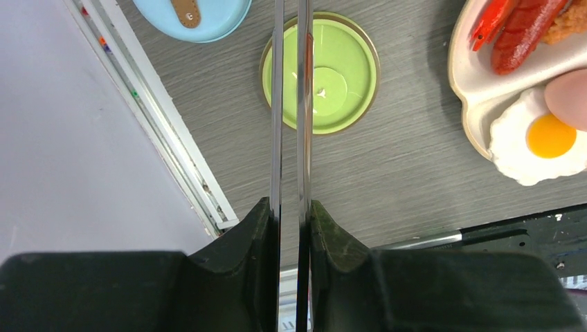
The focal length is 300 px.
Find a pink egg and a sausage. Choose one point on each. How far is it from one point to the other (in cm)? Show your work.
Pink egg: at (565, 93), depth ≈ 22.9 cm
Sausage: at (520, 31), depth ≈ 22.0 cm
Difference in the image plane ≈ 6.0 cm
Depth difference = 22.9 - 22.0 = 0.9 cm
Straight-line distance = √(difference in the image plane² + depth difference²) = √(6.0² + 0.9²) = 6.1 cm
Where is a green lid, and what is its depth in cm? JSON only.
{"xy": [345, 54], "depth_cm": 26.7}
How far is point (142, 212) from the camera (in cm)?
35.0
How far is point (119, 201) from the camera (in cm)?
32.3
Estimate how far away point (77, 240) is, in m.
0.27
